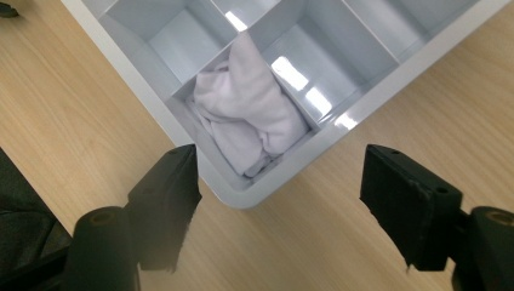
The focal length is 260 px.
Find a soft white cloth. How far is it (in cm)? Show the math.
Pixel: (252, 120)
Edges: (217, 67), (275, 155)
Size in pixels = sqrt((275 - 217)**2 + (155 - 67)**2) = 105 px
Actual size ~ 7.0 cm
Depth = focal length * actual size / size in pixels = 260 * 7.0 / 105 = 17.3 cm
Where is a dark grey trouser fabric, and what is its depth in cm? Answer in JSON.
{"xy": [34, 235], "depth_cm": 32.2}
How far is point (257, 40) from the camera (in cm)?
18.6
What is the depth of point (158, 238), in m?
0.068
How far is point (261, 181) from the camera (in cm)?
13.4
